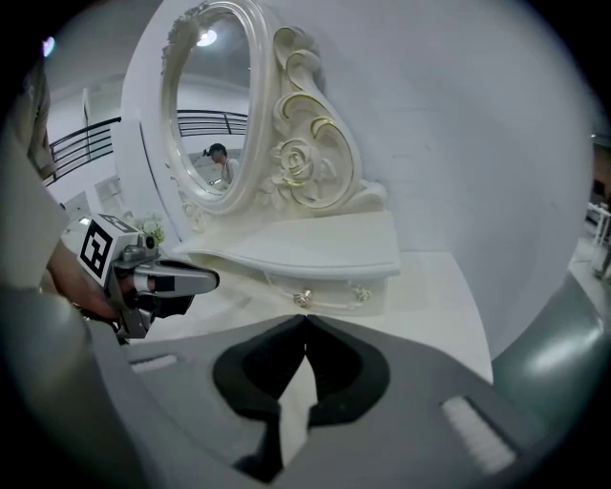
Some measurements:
- point (224,313) z distance from camera: 225 millimetres
- measured depth of point (333,246): 151 millimetres
- Euclidean point (368,323)–point (229,298): 255 millimetres
- farther target (point (229,298), point (368,323)): Point (229,298)
- more remote of point (198,183) and point (286,275): Point (198,183)
